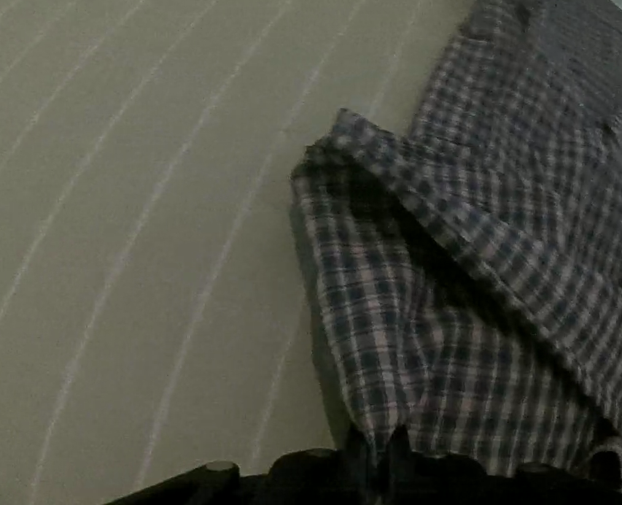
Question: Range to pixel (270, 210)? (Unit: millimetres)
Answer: 206 millimetres or so.

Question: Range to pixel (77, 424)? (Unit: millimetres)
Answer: 150 millimetres or so.

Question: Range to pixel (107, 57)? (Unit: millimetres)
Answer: 207 millimetres or so.

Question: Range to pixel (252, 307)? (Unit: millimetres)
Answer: 188 millimetres or so.

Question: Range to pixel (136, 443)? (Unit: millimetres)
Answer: 155 millimetres or so.

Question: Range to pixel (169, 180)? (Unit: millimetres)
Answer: 196 millimetres or so.

